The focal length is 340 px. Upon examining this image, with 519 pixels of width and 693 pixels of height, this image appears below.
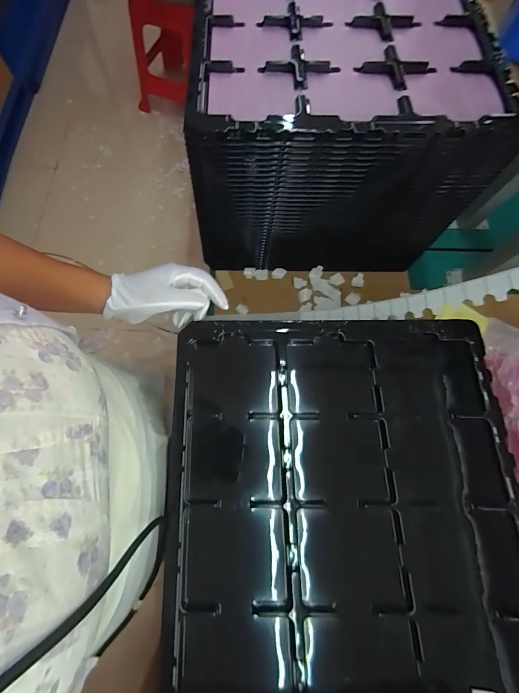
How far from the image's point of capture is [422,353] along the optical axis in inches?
15.85

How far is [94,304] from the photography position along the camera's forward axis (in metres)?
0.352

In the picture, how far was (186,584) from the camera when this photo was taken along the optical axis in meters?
0.328

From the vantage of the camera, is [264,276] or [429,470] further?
[264,276]

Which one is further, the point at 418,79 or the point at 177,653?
the point at 418,79

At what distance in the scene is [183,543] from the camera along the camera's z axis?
33.1 cm

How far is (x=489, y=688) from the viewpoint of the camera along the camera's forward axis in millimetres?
347

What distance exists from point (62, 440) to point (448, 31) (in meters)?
0.595

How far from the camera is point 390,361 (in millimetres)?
399

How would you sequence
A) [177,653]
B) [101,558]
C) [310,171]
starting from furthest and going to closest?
[310,171] → [177,653] → [101,558]

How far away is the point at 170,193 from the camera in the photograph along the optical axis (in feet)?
4.984

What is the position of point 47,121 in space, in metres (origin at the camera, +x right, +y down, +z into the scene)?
(-1.283, -1.363, 1.752)

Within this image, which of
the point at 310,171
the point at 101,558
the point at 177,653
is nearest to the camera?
the point at 101,558

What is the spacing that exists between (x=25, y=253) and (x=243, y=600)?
1.345ft

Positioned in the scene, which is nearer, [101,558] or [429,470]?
[101,558]

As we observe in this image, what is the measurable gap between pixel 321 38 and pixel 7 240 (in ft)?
1.463

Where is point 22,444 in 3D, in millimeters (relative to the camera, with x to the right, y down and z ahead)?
(-137, 54, 188)

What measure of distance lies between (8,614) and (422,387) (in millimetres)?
382

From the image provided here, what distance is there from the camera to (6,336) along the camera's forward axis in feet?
0.666

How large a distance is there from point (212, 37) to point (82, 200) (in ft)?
4.719

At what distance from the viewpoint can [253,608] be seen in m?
0.334

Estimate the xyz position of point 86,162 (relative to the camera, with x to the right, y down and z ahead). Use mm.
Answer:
(-896, -955, 1547)

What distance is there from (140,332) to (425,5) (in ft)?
3.864
